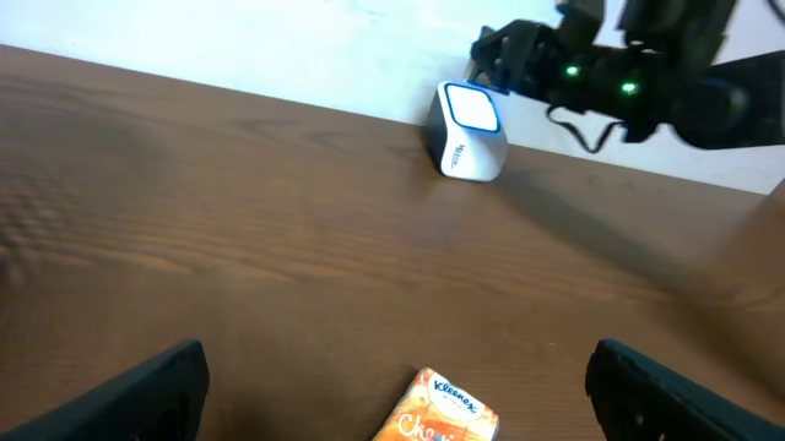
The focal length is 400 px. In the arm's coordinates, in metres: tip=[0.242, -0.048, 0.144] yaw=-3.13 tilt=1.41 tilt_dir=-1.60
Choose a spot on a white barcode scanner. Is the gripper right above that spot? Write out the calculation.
White barcode scanner: pixel (472, 130)
Where the gripper would land: below the picture
Error right in the picture ≈ 0.121 m
Error up in the picture ≈ 0.408 m
Picture right, in the arm's axes = (cos(yaw), sin(yaw)) = (cos(-3.13), sin(-3.13)) = (-1.000, -0.012)
Picture up, in the arm's axes = (-sin(yaw), cos(yaw)) = (0.012, -1.000)
Move = error right × picture right + error up × picture up = 0.121 × (-1.000, -0.012) + 0.408 × (0.012, -1.000) = (-0.116, -0.409) m
New position = tip + move = (0.242, -0.048) + (-0.116, -0.409) = (0.126, -0.457) m
Length of the move = √((-0.116)² + (-0.409)²) = 0.425 m
Lined up (within 0.02 m)? 0.425 ≥ 0.02, so no
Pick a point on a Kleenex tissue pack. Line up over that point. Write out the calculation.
Kleenex tissue pack: pixel (448, 414)
Where the gripper would land: below the picture
Error right in the picture ≈ 0.070 m
Error up in the picture ≈ 0.064 m
Picture right, in the arm's axes = (cos(yaw), sin(yaw)) = (cos(-3.13), sin(-3.13)) = (-1.000, -0.012)
Picture up, in the arm's axes = (-sin(yaw), cos(yaw)) = (0.012, -1.000)
Move = error right × picture right + error up × picture up = 0.070 × (-1.000, -0.012) + 0.064 × (0.012, -1.000) = (-0.069, -0.065) m
New position = tip + move = (0.242, -0.048) + (-0.069, -0.065) = (0.173, -0.113) m
Length of the move = √((-0.069)² + (-0.065)²) = 0.095 m
Lined up before the move (within 0.02 m)? 0.095 ≥ 0.02, so no
